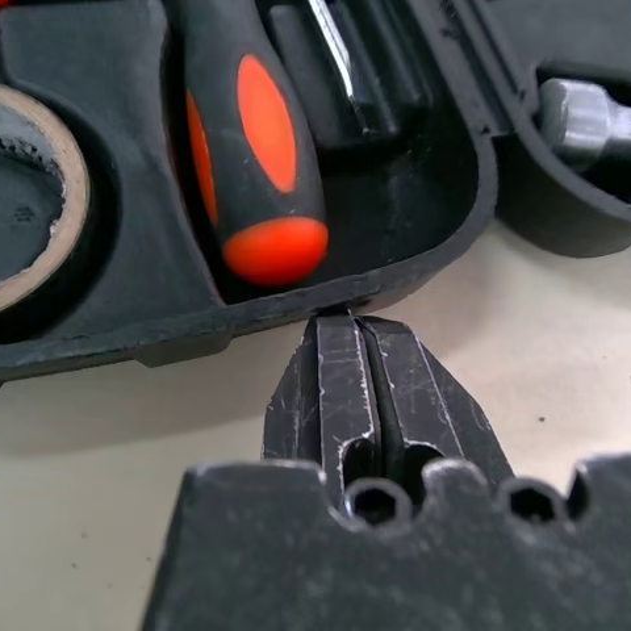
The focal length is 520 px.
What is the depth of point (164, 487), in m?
0.102
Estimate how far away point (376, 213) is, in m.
0.132
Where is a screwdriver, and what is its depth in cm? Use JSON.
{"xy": [254, 157], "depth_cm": 10.7}
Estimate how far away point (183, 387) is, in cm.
11.0
